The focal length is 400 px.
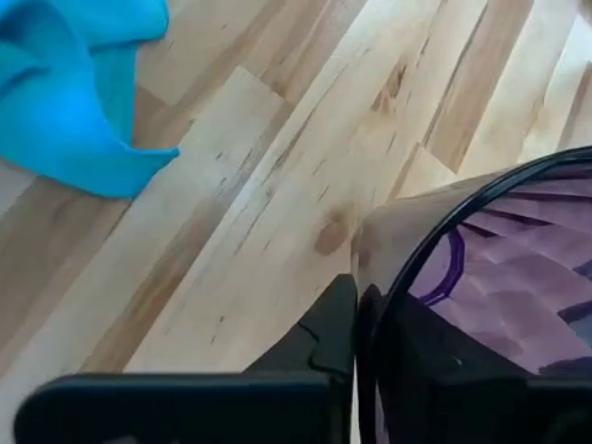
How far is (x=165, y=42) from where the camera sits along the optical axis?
24.6 cm

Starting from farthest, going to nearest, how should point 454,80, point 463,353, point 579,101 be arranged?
point 579,101 → point 454,80 → point 463,353

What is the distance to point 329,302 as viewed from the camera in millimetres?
85

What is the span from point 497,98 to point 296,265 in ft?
0.802

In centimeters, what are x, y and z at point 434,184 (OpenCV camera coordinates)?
(10.8, -2.9, 30.3)

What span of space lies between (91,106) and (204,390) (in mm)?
176

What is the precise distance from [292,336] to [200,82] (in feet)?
0.707

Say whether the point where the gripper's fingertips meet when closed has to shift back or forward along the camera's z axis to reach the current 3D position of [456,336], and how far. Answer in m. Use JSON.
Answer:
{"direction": "back", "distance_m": 0.040}

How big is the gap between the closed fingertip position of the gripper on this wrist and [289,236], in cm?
14.8

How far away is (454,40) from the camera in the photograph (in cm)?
33.2

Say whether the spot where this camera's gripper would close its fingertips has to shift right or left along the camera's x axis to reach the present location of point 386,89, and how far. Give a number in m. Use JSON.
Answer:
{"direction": "right", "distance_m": 0.049}

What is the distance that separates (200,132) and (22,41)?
91 mm

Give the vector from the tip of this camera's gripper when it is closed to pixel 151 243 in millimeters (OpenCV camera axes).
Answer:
(-99, -8, 119)

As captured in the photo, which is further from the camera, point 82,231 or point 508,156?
point 508,156

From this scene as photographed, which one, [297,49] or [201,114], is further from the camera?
[297,49]

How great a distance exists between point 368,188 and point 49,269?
194 millimetres

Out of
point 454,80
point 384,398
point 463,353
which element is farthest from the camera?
point 454,80

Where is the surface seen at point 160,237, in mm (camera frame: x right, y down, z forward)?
(-74, 9, 229)

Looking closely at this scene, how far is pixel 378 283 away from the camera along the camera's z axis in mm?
90

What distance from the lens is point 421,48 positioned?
31.8 centimetres

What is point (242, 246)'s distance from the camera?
0.802 feet

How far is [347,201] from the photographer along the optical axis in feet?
0.896

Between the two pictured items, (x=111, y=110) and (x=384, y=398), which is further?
(x=111, y=110)

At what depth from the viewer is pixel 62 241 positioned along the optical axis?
0.698ft

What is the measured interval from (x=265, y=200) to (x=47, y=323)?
13.0cm

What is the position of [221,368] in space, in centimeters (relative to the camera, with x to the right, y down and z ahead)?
(-4.2, 8.3, 23.1)

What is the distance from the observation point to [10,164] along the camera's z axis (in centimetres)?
21.0
